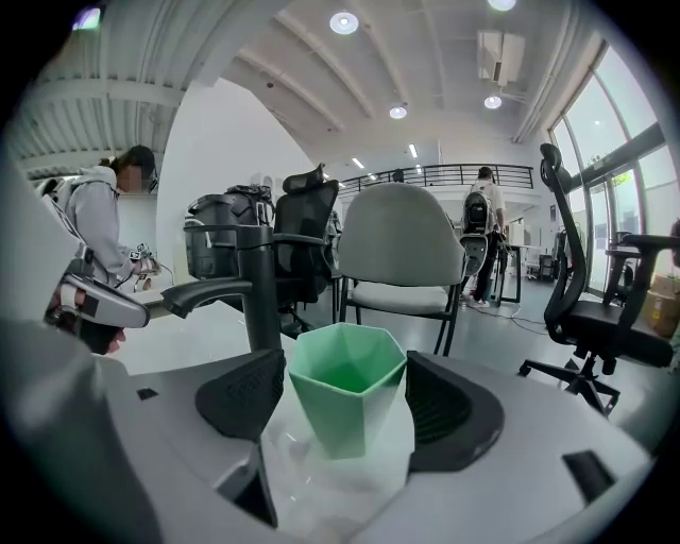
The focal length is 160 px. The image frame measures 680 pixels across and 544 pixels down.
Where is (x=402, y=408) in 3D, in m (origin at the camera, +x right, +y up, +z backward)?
(0.058, -0.132, -0.121)

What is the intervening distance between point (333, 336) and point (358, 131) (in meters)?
6.82

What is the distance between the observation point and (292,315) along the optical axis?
85.2 cm

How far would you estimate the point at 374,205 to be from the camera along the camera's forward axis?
1.325 ft

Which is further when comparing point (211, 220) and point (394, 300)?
point (211, 220)

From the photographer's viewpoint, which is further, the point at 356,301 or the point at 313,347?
the point at 356,301

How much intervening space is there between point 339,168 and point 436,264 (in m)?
6.50

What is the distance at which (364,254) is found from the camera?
486 millimetres

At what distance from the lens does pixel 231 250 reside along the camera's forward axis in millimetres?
896

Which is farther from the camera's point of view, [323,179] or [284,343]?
[323,179]

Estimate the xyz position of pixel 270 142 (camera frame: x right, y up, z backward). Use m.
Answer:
(-1.318, 2.382, -2.357)

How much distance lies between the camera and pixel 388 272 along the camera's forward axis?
18.28 inches

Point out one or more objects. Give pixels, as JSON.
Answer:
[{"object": "green faceted cup", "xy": [347, 400]}]

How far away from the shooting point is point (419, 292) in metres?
0.64

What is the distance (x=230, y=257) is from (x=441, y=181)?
598.6cm

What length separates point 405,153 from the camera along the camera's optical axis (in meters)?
4.80

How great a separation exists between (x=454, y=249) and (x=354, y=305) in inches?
17.22

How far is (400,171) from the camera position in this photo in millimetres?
4988
